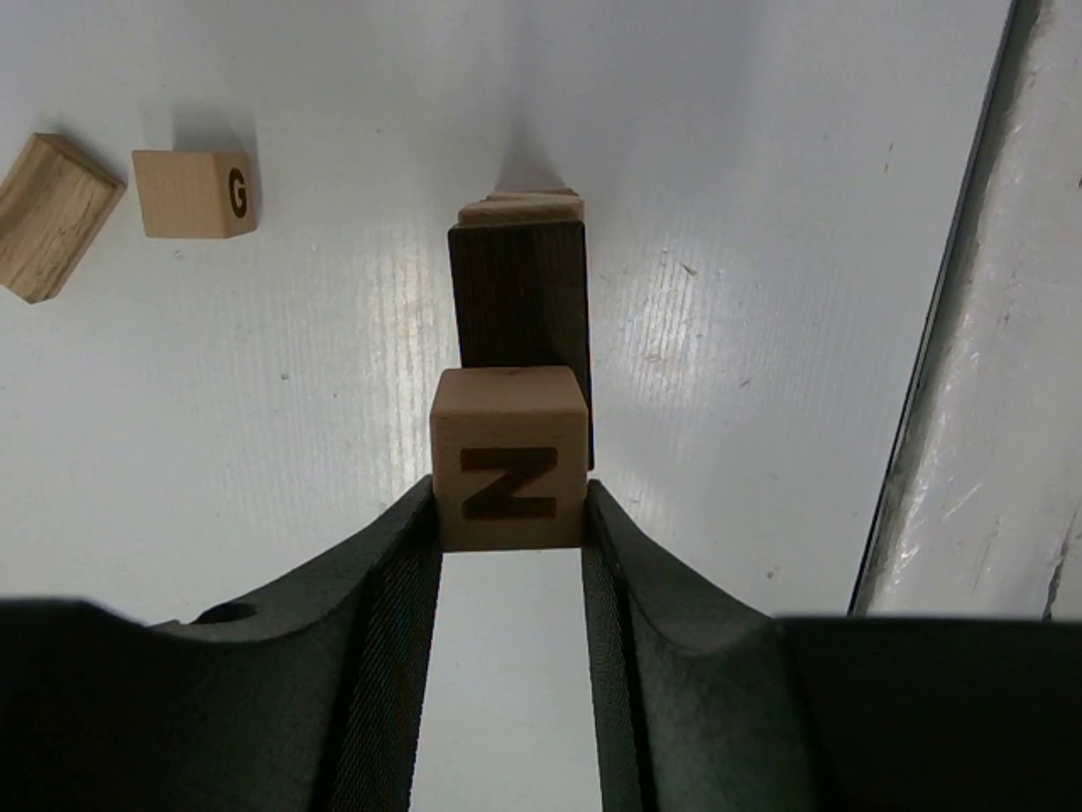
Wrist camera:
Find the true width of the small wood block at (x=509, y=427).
Maybe 29 mm.

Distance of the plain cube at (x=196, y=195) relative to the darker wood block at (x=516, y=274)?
It comes to 154 mm.

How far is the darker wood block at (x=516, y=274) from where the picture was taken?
145 mm.

